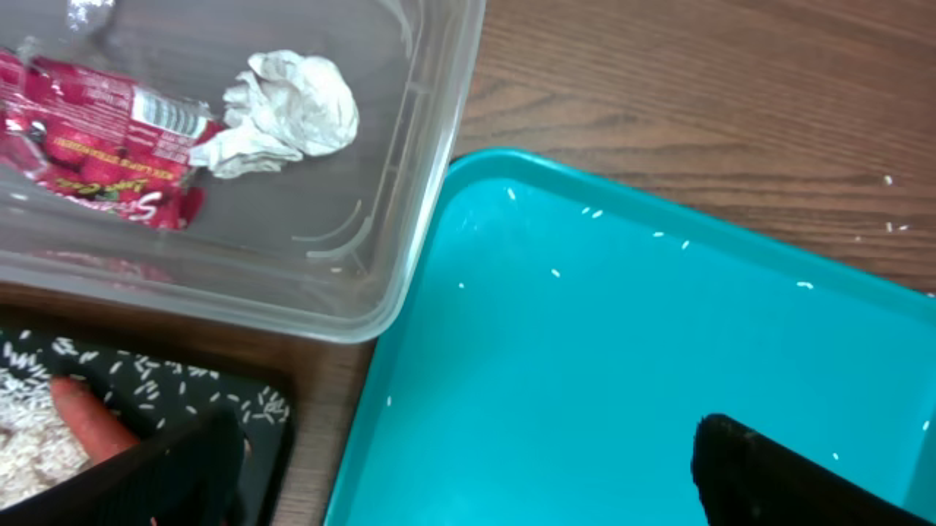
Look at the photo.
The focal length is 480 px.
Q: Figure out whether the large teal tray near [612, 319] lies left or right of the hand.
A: Right
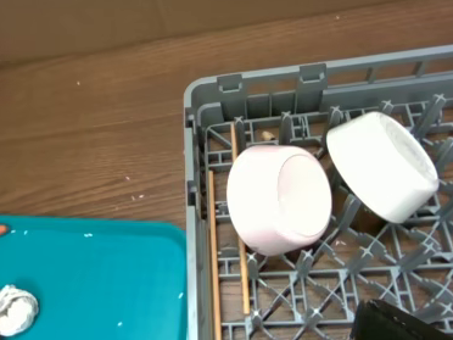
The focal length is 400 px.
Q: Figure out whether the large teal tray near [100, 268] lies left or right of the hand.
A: Left
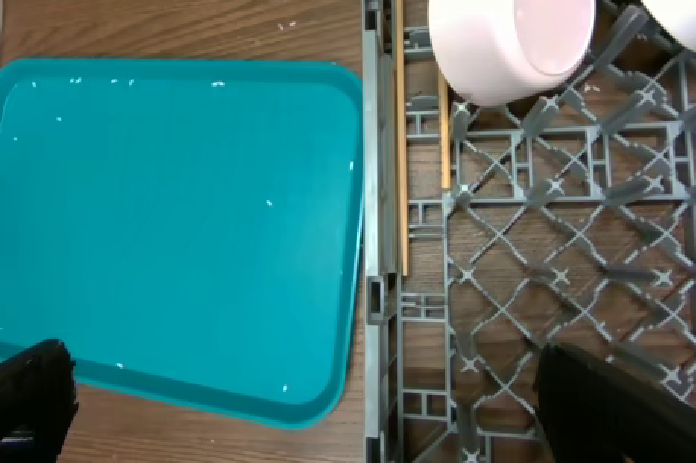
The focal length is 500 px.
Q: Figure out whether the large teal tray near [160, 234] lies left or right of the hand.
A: Left
